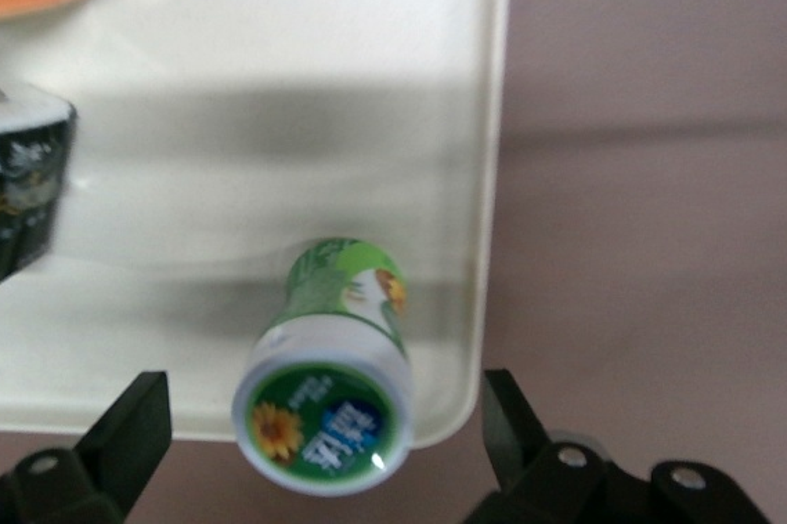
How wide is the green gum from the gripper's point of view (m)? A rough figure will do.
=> 0.05 m
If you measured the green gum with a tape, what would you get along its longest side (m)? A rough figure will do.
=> 0.10 m
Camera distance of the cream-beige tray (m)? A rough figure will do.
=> 0.21 m
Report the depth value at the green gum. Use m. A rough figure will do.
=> 0.15 m
